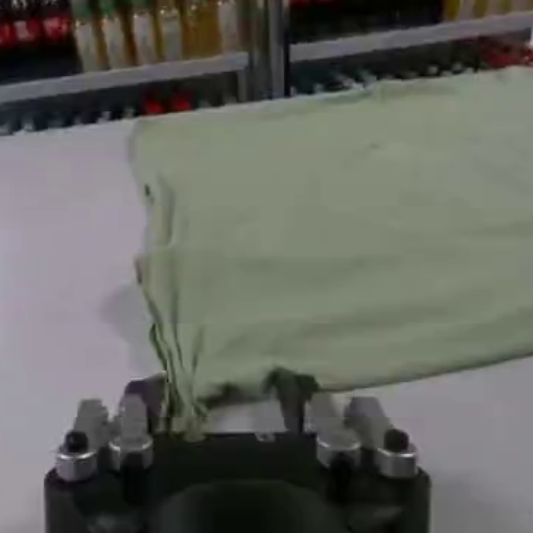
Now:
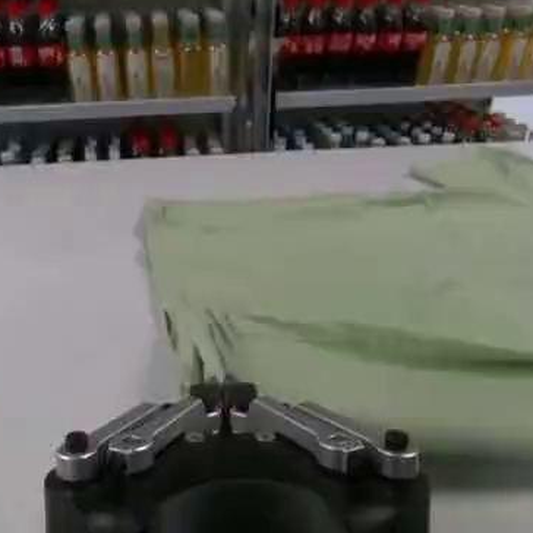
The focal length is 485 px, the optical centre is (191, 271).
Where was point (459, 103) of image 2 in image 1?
[493, 39]
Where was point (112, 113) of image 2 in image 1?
[122, 81]
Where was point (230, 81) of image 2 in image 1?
[242, 37]
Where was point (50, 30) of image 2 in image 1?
[53, 0]
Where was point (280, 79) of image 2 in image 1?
[293, 30]
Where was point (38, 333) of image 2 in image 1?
[28, 295]
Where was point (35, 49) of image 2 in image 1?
[40, 21]
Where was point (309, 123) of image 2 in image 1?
[329, 76]
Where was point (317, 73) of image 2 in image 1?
[333, 20]
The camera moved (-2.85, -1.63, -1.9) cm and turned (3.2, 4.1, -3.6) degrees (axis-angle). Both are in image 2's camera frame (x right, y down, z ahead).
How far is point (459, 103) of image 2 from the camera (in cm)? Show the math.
Match in image 1: (493, 39)
Lens distortion: small
With the camera's turn undone = (493, 39) rotated by (-3.2, -4.1, 3.6) degrees = (453, 97)
Shift in x = 453 − 459 = -6 px, too small to triangulate
Estimated depth ≈ 158.0 cm
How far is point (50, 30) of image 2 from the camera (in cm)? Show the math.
Match in image 1: (53, 0)
Lens distortion: small
With the camera's turn undone = (53, 0) rotated by (-3.2, -4.1, 3.6) degrees = (36, 20)
Shift in x = 36 − 50 = -14 px
Pixels from centre = 36 − 191 = -155 px
Depth = (focal length × move right − pixels from centre × move ahead) / shift = (485 × (-2.85) − (-155) × (-1.9)) / (-14) = (-1382.25 − 294.5) / (-14) = -1676.75 / (-14) = 119.8 cm
